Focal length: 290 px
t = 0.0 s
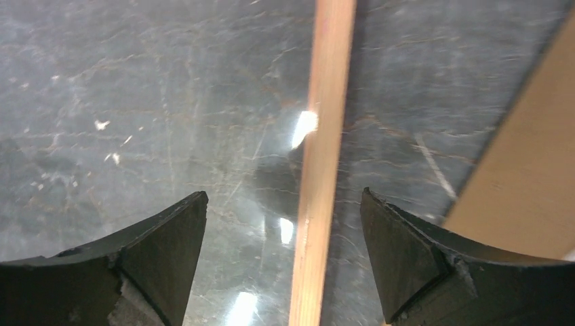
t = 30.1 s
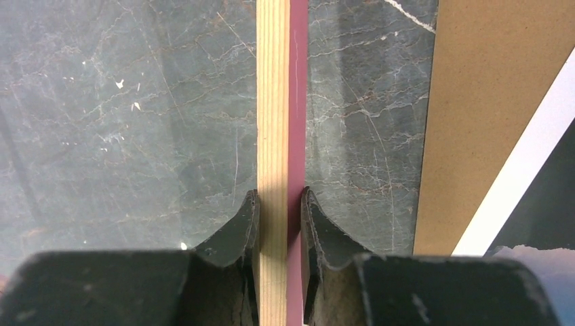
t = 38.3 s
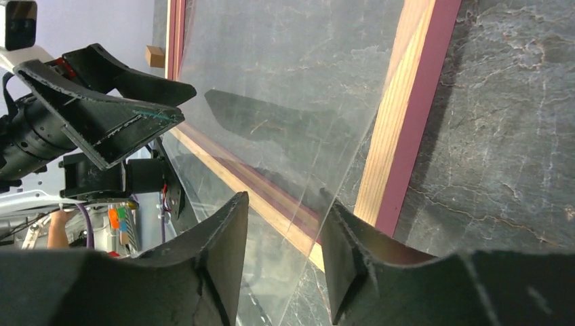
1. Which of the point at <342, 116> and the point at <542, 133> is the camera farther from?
the point at <342, 116>
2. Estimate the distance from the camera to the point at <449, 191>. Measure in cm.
approx. 13.8 centimeters
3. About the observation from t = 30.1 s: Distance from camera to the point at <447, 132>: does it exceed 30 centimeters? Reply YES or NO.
NO
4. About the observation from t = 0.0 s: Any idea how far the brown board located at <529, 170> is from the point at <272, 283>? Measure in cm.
approx. 16.9 centimeters
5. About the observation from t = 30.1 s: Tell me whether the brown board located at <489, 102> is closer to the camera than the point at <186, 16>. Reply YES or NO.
YES
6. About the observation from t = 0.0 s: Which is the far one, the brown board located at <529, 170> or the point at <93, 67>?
the point at <93, 67>
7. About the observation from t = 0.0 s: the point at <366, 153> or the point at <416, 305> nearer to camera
the point at <416, 305>
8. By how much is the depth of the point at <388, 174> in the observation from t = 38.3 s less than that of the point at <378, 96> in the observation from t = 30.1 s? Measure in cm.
3.9 centimeters
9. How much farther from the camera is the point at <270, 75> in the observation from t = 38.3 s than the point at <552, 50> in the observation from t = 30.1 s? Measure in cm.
11.5 centimeters
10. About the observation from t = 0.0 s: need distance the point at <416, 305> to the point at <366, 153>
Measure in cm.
approx. 10.4 centimeters
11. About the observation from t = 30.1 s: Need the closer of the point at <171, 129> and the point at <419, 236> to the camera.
the point at <419, 236>
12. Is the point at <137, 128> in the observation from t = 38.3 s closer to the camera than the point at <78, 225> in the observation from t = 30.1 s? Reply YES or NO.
YES
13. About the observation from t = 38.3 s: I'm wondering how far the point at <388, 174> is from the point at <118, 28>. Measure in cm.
approx. 72.6 centimeters
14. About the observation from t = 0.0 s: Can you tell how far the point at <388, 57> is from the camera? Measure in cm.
approx. 16.6 centimeters
